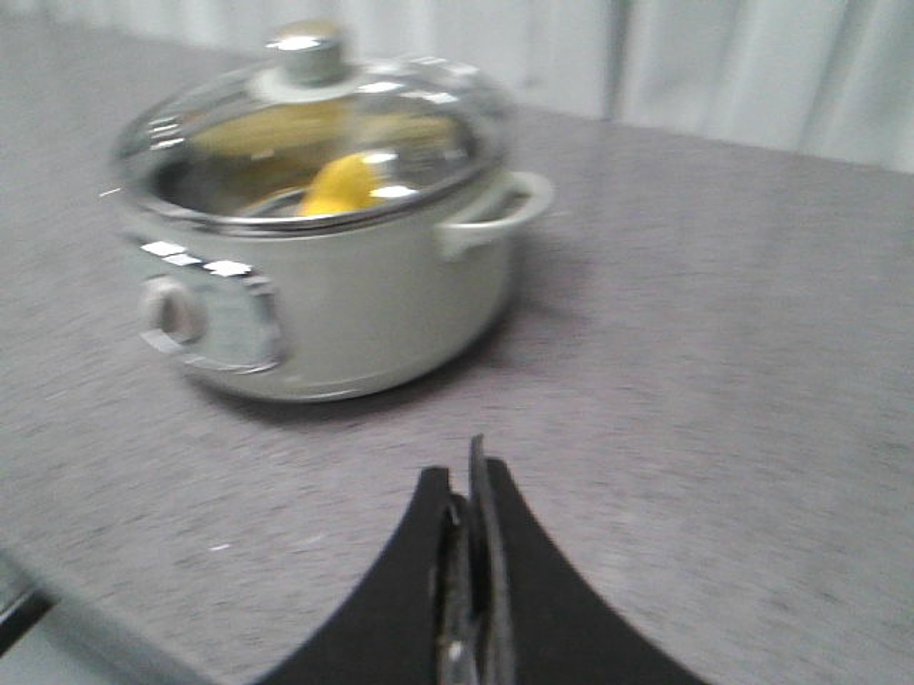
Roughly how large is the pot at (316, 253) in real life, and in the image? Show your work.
Real span ≈ 25.5 cm
Edges: (143, 329), (505, 108)
Span in pixels = sqrt((505 - 143)^2 + (329 - 108)^2) = 424 px
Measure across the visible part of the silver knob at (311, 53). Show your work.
Real span ≈ 3.8 cm
Edges: (276, 58), (343, 49)
Span in pixels = sqrt((343 - 276)^2 + (58 - 49)^2) = 68 px
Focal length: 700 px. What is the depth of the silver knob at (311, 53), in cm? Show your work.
Depth = focal length * real span / span in pixels = 700 * 3.8 / 68 = 39.1 cm
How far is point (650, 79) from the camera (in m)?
0.715
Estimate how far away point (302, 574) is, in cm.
35.5
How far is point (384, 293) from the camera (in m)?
0.381
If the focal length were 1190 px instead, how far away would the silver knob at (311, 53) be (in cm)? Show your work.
Depth = focal length * real span / span in pixels = 1190 * 3.8 / 68 = 66.5 cm
